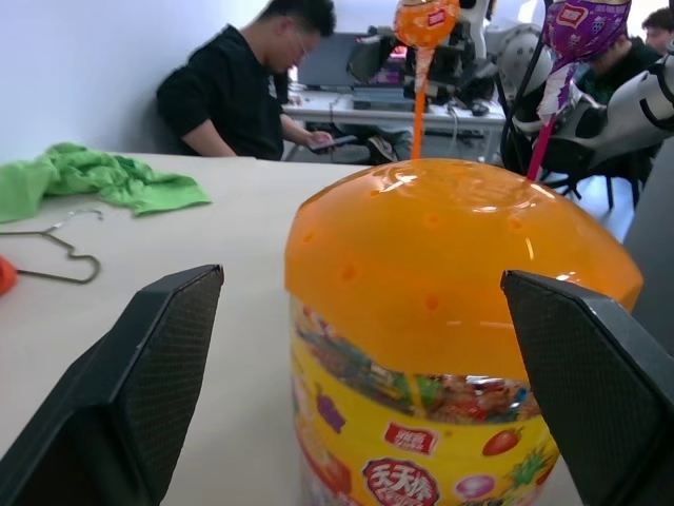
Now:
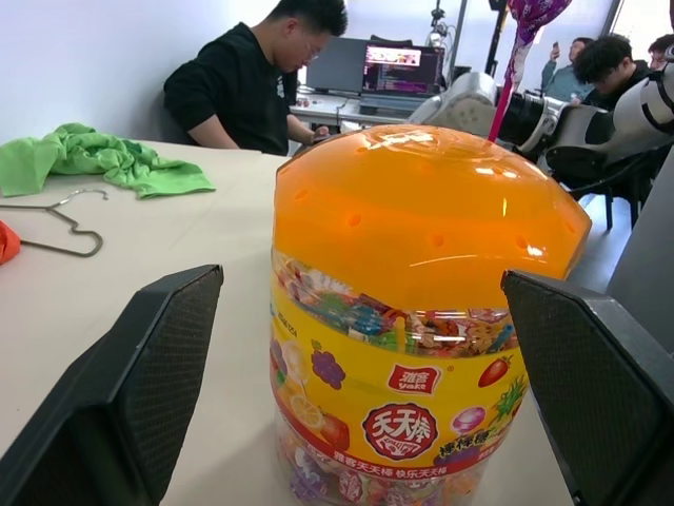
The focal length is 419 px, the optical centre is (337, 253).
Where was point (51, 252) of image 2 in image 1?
[48, 280]
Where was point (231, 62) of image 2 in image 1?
[220, 66]
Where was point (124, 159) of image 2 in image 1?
[118, 176]
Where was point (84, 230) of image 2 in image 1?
[81, 254]
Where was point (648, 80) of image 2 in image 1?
[647, 73]
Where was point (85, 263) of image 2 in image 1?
[83, 289]
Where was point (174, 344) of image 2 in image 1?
on the gripper
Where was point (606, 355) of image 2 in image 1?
on the gripper
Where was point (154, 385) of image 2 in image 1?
on the gripper
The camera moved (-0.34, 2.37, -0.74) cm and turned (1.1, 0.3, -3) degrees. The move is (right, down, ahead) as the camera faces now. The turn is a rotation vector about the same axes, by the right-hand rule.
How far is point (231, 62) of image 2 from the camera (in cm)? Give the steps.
In image 1: (220, 66)
Lens distortion: small
Without the rotation = (220, 66) rotated by (-1.1, -0.3, 3) degrees = (228, 69)
Parallax in y = 69 − 62 = 7 px, too small to triangulate
Estimated depth ≈ 111.4 cm
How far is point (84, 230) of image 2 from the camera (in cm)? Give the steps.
In image 1: (81, 254)
Lens distortion: small
Without the rotation = (81, 254) rotated by (-1.1, -0.3, 3) degrees = (78, 249)
Parallax in y = 249 − 230 = 19 px
Pixels from centre = 249 − 253 = -4 px
Depth = (focal length × move down − pixels from centre × move ahead) ÷ parallax = (419 × 2.37 − (-4) × (-0.74)) ÷ 19 = (993.03 − 2.96) ÷ 19 = 990.07 ÷ 19 = 52.1 cm
